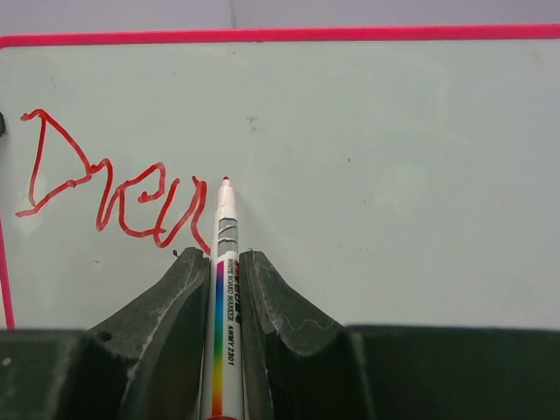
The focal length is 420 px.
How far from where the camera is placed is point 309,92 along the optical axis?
20.6 centimetres

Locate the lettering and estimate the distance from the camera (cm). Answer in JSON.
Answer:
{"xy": [116, 192], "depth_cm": 23.0}

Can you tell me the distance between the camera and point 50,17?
0.482m

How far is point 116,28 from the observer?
0.561 meters

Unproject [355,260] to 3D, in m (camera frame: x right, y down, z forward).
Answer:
(0.038, 0.025, 0.221)

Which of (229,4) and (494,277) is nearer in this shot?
(494,277)

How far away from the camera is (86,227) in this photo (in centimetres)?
23.6

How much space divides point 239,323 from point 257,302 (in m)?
0.027

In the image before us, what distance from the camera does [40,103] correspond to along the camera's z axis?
0.726 feet

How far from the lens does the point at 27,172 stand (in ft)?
0.762

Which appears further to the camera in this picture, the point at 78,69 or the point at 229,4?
the point at 229,4

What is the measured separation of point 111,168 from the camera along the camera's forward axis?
22.6 centimetres

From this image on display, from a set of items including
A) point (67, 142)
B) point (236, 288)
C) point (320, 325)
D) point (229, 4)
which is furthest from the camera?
point (229, 4)

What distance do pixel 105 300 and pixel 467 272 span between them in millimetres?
198

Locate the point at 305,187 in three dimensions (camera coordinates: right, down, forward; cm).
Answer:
(1.2, -1.2, 21.6)

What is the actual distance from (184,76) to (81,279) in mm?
135

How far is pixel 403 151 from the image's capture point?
0.679 feet

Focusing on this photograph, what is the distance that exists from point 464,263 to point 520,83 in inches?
3.36
